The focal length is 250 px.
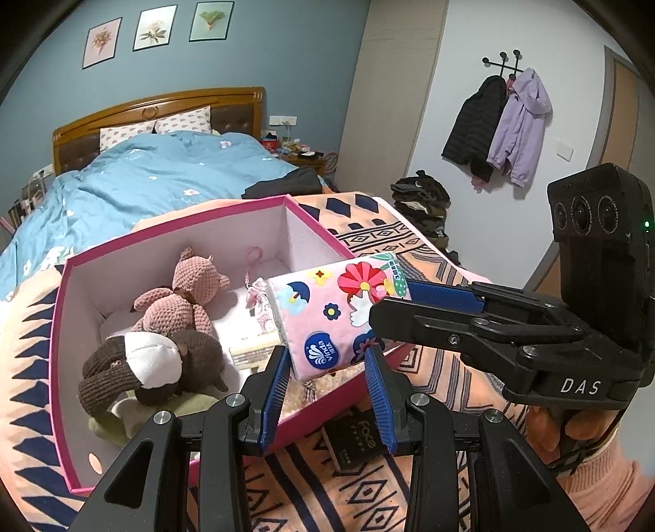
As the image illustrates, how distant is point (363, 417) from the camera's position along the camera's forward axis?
8.49 inches

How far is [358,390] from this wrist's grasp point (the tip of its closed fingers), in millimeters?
76

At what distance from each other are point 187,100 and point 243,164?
99.0 cm

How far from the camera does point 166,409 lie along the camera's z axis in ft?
0.487

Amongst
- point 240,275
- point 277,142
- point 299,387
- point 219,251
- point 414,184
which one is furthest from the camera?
point 277,142

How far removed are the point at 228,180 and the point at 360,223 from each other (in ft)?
2.206

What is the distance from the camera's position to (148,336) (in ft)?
0.481

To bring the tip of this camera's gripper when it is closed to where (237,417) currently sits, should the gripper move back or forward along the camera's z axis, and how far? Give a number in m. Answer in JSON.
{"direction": "back", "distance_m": 0.059}

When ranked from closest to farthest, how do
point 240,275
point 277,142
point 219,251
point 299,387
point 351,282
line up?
1. point 351,282
2. point 299,387
3. point 219,251
4. point 240,275
5. point 277,142

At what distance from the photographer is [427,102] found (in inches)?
51.88

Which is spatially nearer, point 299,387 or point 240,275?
point 299,387

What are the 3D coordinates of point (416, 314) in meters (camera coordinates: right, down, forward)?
(0.037, 0.011, 0.103)

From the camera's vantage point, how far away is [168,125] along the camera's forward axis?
117.1cm

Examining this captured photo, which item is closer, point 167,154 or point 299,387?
point 299,387

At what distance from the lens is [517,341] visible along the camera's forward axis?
77mm

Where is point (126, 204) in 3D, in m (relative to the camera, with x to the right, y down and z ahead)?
(-0.701, -0.293, 0.625)

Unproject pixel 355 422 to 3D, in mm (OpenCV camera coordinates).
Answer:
(24, 123, 210)

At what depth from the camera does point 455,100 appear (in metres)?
1.142

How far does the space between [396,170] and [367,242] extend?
1.619 m

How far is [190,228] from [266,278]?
0.128m

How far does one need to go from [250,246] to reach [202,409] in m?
0.226

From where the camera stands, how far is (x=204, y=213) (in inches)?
10.01

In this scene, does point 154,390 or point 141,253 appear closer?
point 154,390

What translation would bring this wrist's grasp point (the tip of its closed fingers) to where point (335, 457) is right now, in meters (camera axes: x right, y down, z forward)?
(0.005, 0.111, 0.053)

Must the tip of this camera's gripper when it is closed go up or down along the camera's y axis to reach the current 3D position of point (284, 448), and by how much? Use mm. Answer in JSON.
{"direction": "down", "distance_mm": 111}

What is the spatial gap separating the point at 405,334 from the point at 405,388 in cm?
2.8

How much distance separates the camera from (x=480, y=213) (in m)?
1.314
